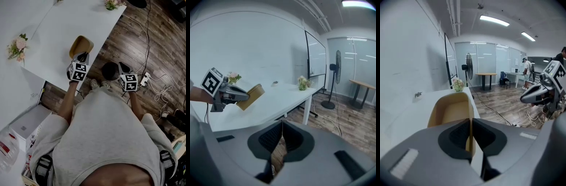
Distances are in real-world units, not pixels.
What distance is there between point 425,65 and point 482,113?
143.4cm

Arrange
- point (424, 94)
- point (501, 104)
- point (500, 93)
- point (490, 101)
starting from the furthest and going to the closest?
point (500, 93) → point (490, 101) → point (501, 104) → point (424, 94)

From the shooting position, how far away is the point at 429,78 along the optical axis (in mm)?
710

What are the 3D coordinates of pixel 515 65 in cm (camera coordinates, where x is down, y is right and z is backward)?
(-189.8, 308.1, -309.7)

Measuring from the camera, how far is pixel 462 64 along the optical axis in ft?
8.421

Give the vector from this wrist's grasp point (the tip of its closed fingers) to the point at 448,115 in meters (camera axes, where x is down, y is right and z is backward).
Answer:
(0.022, -0.077, -0.042)

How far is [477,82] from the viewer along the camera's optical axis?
10.194 ft

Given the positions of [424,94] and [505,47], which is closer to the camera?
[424,94]

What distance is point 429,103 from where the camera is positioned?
14.51 inches

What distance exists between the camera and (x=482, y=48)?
2392mm

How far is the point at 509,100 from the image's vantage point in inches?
63.96

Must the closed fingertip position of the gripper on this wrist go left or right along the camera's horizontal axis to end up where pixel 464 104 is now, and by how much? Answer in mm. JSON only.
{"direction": "left", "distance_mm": 28}

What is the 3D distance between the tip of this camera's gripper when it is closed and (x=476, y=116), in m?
0.159

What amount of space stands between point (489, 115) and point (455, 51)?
10.073ft

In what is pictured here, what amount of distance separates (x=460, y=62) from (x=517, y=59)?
155.34 inches

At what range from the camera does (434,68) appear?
33.79 inches

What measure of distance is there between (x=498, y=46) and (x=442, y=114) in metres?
3.913

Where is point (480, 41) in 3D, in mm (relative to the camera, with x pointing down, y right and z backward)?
(-2710, 421, -2200)

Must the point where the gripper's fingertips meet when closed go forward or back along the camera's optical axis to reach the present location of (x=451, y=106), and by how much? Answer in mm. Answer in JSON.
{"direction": "forward", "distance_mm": 51}

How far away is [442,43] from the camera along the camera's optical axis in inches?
48.48

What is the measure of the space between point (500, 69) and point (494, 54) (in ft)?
3.128

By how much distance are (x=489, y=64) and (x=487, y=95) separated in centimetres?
188.1

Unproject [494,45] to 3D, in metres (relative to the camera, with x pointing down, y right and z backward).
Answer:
(-2.659, 1.228, -2.389)

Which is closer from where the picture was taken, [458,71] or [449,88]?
[449,88]

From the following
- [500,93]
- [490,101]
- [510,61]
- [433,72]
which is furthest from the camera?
[510,61]

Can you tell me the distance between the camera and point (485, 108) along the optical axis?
4.608 feet

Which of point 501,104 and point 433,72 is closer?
point 433,72
